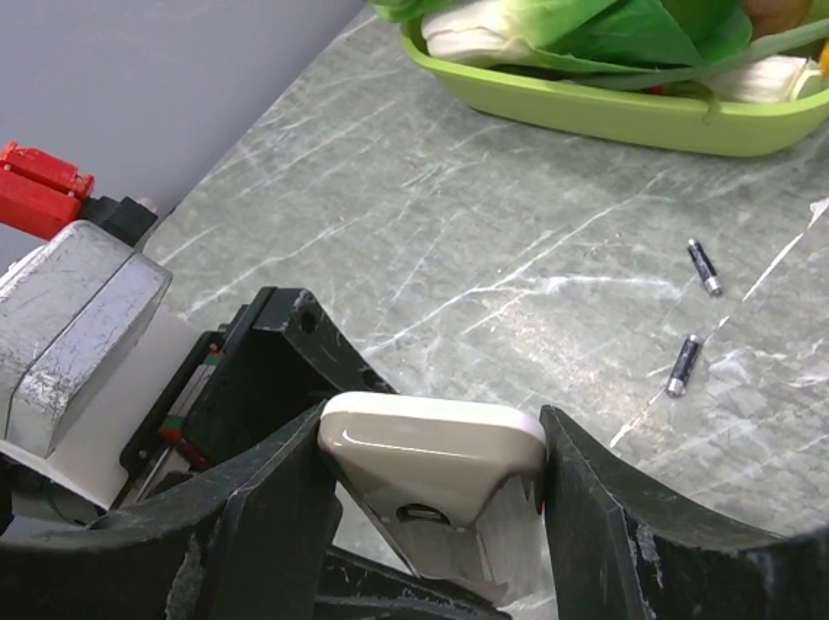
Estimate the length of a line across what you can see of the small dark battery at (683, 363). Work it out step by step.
Physical size ≈ 4.5 cm
Edges: (672, 397), (694, 335)
Size in pixels = √((694 - 672)² + (397 - 335)²) = 66 px
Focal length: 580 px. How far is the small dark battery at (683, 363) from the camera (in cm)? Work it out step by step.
Distance = focal length · physical size / size in pixels = 580 · 4.5 / 66 = 39.5 cm
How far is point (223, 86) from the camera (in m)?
0.611
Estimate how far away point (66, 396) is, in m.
0.109
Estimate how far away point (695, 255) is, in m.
0.405
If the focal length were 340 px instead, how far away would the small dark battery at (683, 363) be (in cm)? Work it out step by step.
Distance = focal length · physical size / size in pixels = 340 · 4.5 / 66 = 23.2 cm
